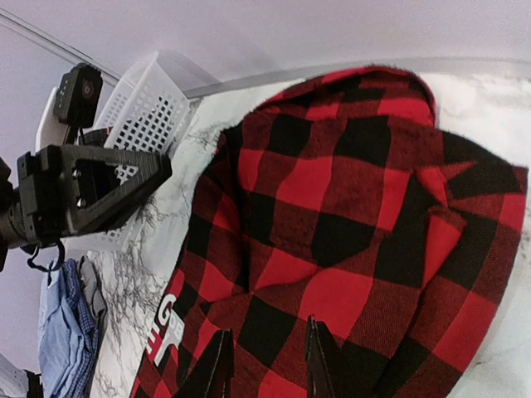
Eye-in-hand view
Were the flannel at (351, 215) moved across to the gripper's other side, would it appear right of the gripper in the image?
Answer:
No
If this image were displayed mirrored, would the flannel at (351, 215) show up on the left or right half?
Answer:
Left
